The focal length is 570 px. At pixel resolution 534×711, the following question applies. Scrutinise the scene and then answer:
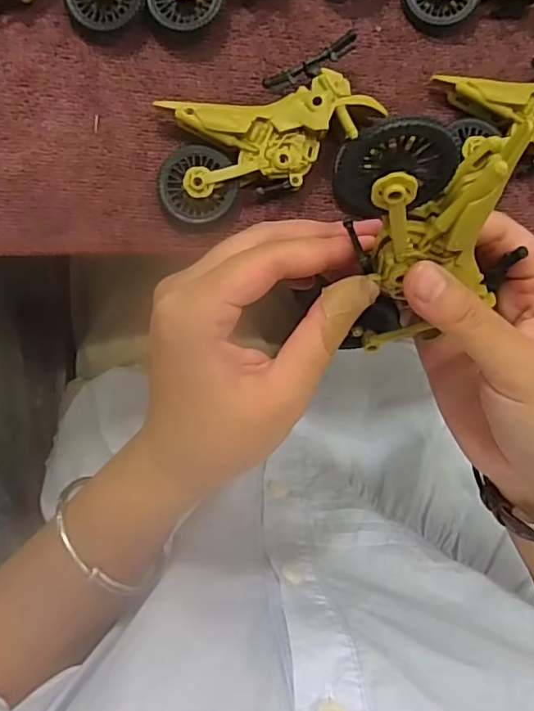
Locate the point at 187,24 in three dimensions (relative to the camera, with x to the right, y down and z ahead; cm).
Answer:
(-3.8, -16.0, 26.5)

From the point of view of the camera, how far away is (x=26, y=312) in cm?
45.5

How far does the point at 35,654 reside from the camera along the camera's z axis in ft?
0.822

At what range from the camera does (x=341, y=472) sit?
1.238ft

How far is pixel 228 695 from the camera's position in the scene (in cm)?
20.6

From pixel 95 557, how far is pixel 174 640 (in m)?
0.050

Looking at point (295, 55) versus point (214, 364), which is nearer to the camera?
point (214, 364)

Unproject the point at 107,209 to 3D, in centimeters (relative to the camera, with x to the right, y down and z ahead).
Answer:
(-7.6, -7.1, 27.1)

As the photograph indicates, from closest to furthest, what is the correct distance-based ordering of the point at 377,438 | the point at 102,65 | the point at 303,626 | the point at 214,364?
the point at 214,364, the point at 303,626, the point at 102,65, the point at 377,438

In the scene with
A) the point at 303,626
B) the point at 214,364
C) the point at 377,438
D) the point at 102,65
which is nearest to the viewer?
the point at 214,364

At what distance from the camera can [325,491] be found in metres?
0.360

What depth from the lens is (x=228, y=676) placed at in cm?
21.3

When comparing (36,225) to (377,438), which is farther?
(377,438)

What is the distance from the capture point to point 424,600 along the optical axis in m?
0.278

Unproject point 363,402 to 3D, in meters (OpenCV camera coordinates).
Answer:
(0.073, 0.034, 0.434)

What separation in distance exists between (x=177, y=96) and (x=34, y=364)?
0.288m

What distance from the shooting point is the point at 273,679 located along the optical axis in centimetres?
21.5

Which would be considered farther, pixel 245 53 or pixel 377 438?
pixel 377 438

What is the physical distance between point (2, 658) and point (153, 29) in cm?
29.0

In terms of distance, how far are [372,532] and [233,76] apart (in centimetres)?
25.2

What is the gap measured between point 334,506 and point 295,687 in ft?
0.469

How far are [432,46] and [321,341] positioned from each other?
17.7cm

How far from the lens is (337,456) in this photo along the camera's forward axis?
1.267ft
